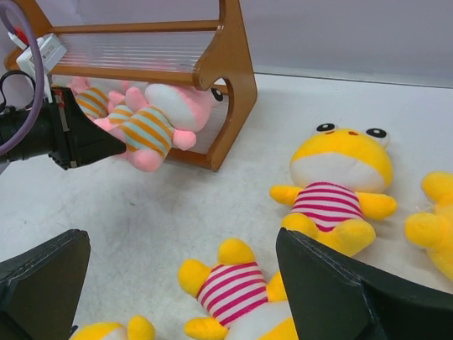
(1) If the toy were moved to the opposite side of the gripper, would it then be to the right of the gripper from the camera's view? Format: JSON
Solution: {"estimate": "no"}
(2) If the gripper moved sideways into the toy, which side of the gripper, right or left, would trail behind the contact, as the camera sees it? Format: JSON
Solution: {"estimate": "left"}
